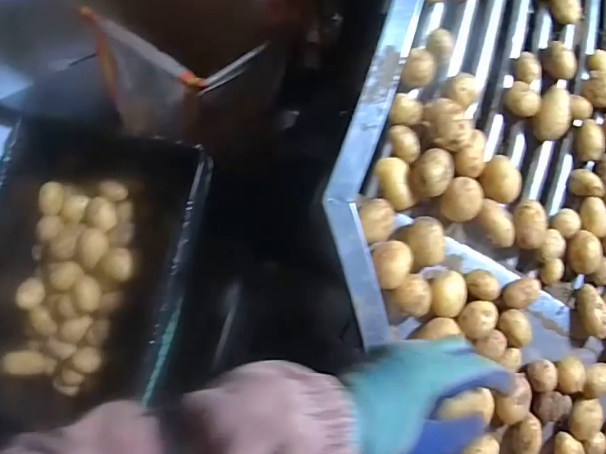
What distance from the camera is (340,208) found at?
0.432m

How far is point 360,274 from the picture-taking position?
424mm

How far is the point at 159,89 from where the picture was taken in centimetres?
73.1

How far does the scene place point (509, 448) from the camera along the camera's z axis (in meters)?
0.476

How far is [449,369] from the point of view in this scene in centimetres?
32.6

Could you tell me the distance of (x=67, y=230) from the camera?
0.642 metres

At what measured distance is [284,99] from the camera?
0.861 metres

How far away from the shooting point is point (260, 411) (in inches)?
10.94
